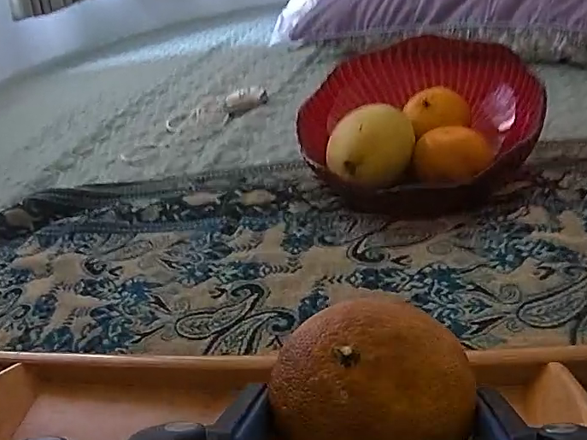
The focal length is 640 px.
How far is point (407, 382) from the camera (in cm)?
11.6
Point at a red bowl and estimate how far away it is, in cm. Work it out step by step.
Position in the image: (506, 97)
Edges: (296, 126), (542, 126)
Apparent size = 542 - 296 = 246 px
True size ~ 21.6 cm
Distance from the camera = focal length * true size / apparent size = 640 * 21.6 / 246 = 56.2 cm
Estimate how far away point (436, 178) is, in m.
0.511
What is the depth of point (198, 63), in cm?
113.6
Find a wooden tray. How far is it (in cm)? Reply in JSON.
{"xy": [92, 401], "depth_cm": 35.0}
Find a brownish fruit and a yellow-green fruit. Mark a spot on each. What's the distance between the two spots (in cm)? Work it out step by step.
Brownish fruit: at (372, 386), depth ~ 11.5 cm
Yellow-green fruit: at (372, 139), depth ~ 50.3 cm
Difference across the image ~ 10.8 cm
Depth difference = 50.3 - 11.5 = 38.8 cm
Straight-line distance = sqrt(difference across the image**2 + depth difference**2) = sqrt(10.8**2 + 38.8**2) = 40.3 cm
